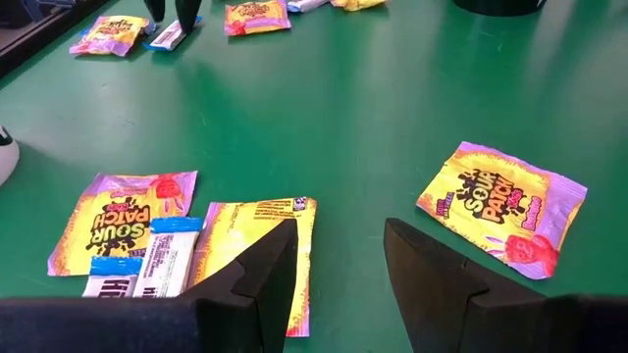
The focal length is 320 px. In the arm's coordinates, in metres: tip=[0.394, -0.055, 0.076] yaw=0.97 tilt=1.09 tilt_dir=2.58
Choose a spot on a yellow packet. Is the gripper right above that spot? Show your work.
Yellow packet: at (234, 234)
Spot straight below the gripper: (346, 313)
Gap right in the picture ≈ -0.065 m
Gap up in the picture ≈ 0.044 m
Picture right, in the arm's axes = (cos(yaw), sin(yaw)) = (cos(0.97), sin(0.97)) = (0.565, 0.825)
Picture up, in the arm's axes = (-sin(yaw), cos(yaw)) = (-0.825, 0.565)
Move = gap right × picture right + gap up × picture up = -0.065 × (0.565, 0.825) + 0.044 × (-0.825, 0.565) = (-0.073, -0.029) m
Goal = tip + move = (0.394, -0.055) + (-0.073, -0.029) = (0.321, -0.084) m
Length of the move = √((-0.073)² + (-0.029)²) = 0.079 m
Lined up (within 0.02 m)? 0.079 ≥ 0.02, so no
